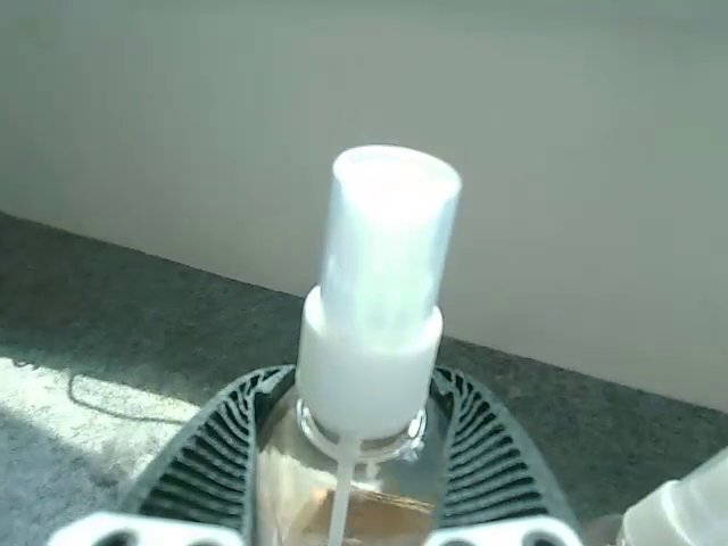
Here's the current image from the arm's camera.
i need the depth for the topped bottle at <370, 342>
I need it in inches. 3.5 in
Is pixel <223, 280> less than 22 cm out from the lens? No
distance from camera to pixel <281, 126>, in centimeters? 32.4 cm
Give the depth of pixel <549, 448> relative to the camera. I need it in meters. 0.288 m
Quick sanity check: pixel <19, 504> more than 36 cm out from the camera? No
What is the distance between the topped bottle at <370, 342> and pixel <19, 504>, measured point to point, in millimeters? 273 mm
